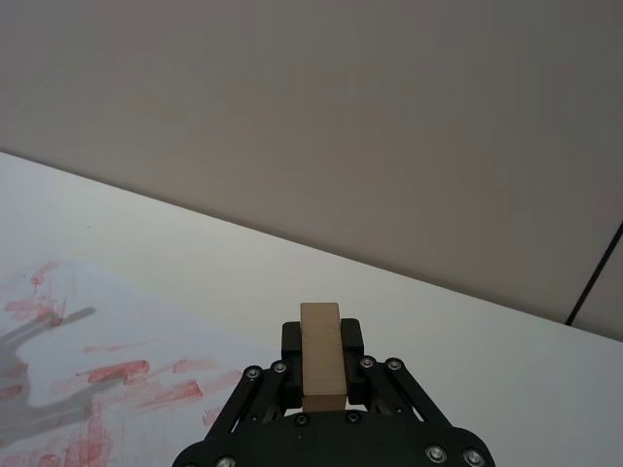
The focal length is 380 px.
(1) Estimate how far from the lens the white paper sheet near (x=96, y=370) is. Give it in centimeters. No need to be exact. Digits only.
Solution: 29
